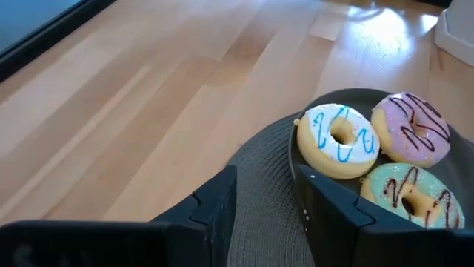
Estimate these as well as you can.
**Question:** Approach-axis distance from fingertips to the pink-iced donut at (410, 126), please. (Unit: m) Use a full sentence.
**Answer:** The forward offset of the pink-iced donut at (410, 126) from the gripper's fingertips along the approach axis is 0.134 meters.

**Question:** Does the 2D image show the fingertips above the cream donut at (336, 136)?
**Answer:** No.

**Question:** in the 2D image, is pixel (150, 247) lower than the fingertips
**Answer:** Yes.

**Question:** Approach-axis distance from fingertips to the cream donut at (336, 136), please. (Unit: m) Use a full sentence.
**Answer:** The forward offset of the cream donut at (336, 136) from the gripper's fingertips along the approach axis is 0.144 meters.

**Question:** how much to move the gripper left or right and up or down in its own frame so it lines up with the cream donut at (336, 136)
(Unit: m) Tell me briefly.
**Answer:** Move 0.094 meters right and 0.033 meters down.

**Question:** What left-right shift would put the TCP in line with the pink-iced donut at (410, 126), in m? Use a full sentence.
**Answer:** Laterally, the pink-iced donut at (410, 126) lies away from the gripper tips by 0.163 meters right.

